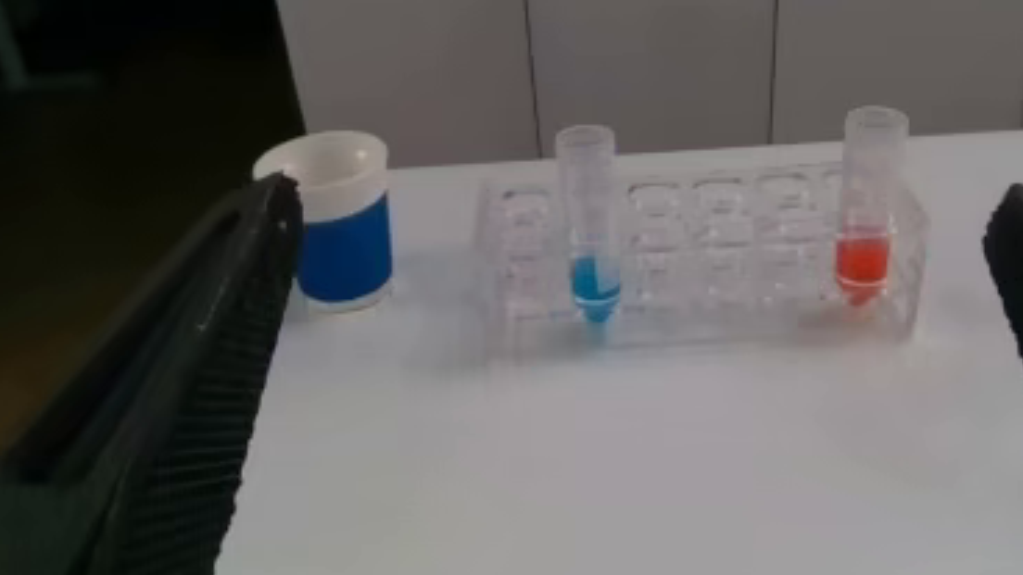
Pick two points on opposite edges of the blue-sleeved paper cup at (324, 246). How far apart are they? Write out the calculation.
Actual size: about 10.8 cm
Edge pixels: (318, 135), (328, 309)
Apparent size = sqrt((328 - 318)^2 + (309 - 135)^2) = 174 px
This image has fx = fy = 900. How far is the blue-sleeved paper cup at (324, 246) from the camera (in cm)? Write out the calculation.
Distance = focal length * actual size / apparent size = 900 * 10.8 / 174 = 55.9 cm
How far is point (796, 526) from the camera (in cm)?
39.2
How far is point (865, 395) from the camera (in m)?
0.458
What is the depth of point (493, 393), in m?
0.481
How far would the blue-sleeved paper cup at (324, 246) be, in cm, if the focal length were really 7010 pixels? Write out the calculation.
Distance = focal length * actual size / apparent size = 7010 * 10.8 / 174 = 435.1 cm
